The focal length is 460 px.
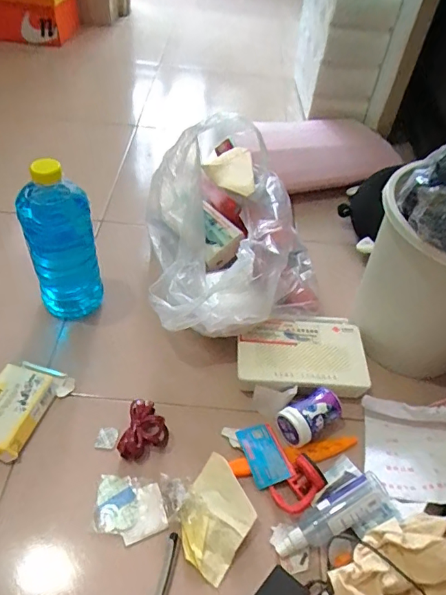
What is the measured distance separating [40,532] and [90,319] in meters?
0.319

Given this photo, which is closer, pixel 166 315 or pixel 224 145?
pixel 166 315

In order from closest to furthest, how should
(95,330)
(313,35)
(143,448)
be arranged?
(143,448) < (95,330) < (313,35)

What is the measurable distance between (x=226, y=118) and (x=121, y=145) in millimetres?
609

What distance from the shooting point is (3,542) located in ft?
1.754

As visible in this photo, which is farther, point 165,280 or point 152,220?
point 152,220

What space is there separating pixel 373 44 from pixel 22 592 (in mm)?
1249

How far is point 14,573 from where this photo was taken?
516mm

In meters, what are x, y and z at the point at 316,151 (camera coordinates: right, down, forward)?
(0.208, -0.326, 1.033)

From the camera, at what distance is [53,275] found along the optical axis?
0.709 meters

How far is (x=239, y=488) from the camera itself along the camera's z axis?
57.9 centimetres

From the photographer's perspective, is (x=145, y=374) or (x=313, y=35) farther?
(x=313, y=35)

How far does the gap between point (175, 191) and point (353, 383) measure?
42.8 centimetres

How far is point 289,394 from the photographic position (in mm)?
658

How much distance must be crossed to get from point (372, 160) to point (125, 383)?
2.498ft

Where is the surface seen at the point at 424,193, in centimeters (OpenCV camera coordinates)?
(22.9, -11.8, 52.6)

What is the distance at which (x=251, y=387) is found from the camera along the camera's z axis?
0.667 m

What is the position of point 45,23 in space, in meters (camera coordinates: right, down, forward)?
(-0.515, -0.795, 1.347)

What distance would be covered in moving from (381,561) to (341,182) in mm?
780

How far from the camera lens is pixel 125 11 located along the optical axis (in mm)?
1678

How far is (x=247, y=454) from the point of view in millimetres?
621

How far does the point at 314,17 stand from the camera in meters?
1.210

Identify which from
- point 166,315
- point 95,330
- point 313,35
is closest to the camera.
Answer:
point 166,315
